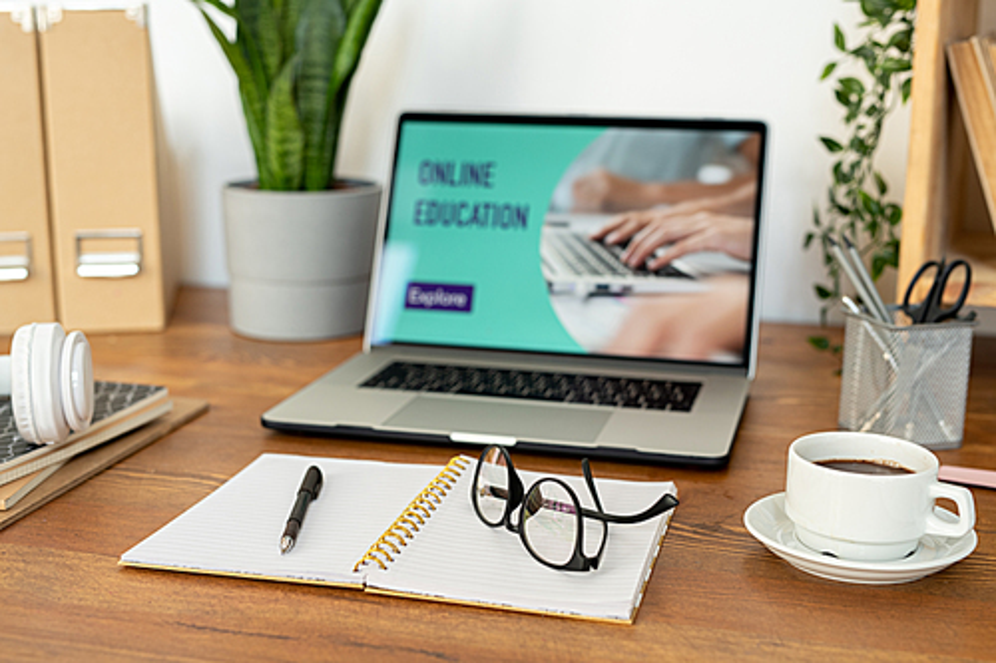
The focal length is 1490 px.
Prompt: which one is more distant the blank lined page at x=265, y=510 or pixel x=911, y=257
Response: pixel x=911, y=257

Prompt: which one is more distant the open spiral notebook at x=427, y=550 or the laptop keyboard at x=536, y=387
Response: laptop keyboard

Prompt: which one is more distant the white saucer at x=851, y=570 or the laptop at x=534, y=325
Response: laptop

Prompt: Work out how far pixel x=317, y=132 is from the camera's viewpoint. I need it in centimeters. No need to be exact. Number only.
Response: 143

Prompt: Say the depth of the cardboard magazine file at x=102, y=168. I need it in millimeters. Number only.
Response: 1418

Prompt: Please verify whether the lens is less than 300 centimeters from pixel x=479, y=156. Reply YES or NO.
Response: YES

